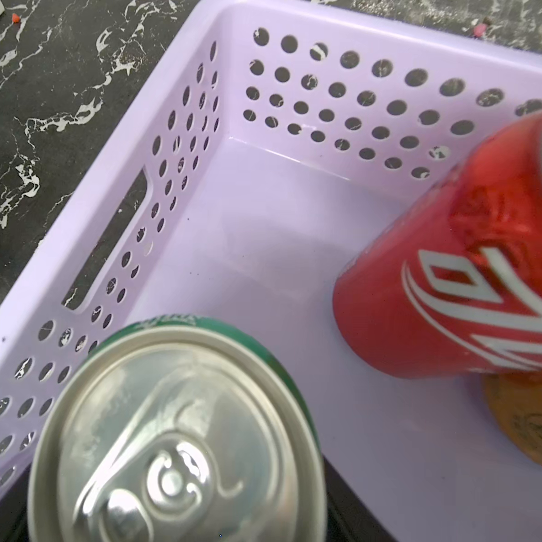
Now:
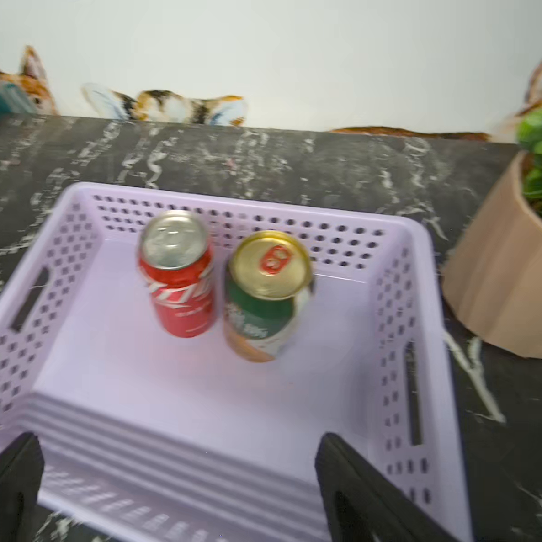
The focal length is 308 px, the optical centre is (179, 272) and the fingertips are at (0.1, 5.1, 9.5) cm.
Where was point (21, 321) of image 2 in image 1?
[85, 285]
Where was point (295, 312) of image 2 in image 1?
out of view
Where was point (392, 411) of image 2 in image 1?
out of view
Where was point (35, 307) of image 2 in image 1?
[112, 256]
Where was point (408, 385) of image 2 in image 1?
out of view
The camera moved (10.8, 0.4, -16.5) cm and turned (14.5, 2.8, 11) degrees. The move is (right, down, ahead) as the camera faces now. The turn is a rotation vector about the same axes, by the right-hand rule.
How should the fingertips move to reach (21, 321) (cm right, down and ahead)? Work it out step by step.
In image 1: (85, 285)
Lens distortion: small
Without the rotation = (85, 285) rotated by (-14.5, -2.8, -11) degrees = (75, 387)
Disparity in y = 387 − 321 = 66 px
Pixels from centre = 387 − 272 = 115 px
Depth = (focal length × move down − pixels from centre × move ahead) / disparity = (308 × 0.4 − 115 × (-16.5)) / 66 = (123.2 − (-1897.5)) / 66 = 2020.7 / 66 = 30.6 cm
Right of the camera ≈ -15.7 cm
Down from the camera ≈ 4.6 cm
From the fingertips = (right, down, depth) − fingertips = (-15.7, 4.6, 30.6) − (0.1, 5.1, 9.5) = (-15.8, -0.5, 21.1) cm
Is that point where the fingertips would close? no
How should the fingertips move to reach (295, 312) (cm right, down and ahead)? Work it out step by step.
In image 1: out of view, so can't triangulate
Depth ≈ 21.3 cm
Right of the camera ≈ 8.1 cm
Down from the camera ≈ 2.6 cm
From the fingertips = (right, down, depth) − fingertips = (8.1, 2.6, 21.3) − (0.1, 5.1, 9.5) = (8.0, -2.5, 11.8) cm
Is that point where the fingertips would close? no
